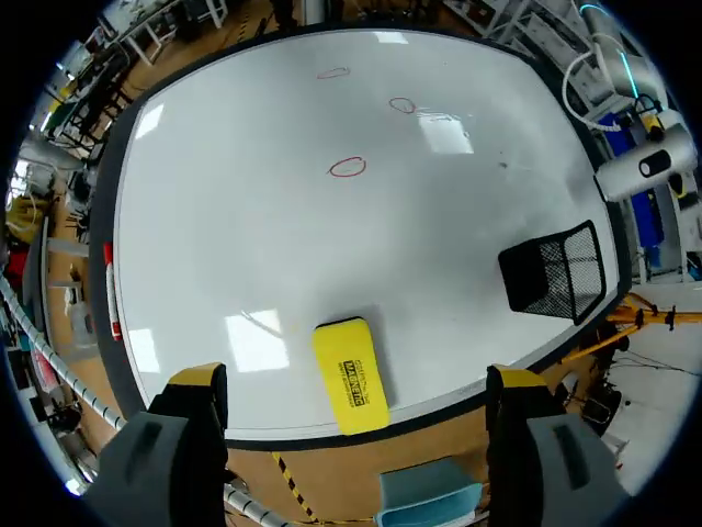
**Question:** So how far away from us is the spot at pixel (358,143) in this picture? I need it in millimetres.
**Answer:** About 225 millimetres.

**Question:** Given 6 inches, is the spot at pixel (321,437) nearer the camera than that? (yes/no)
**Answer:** No.

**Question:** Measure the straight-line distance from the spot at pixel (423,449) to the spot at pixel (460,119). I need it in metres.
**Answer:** About 0.437 metres.

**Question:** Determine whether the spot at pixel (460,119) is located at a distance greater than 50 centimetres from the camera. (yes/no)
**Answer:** No.

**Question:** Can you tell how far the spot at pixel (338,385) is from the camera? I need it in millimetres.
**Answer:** About 179 millimetres.

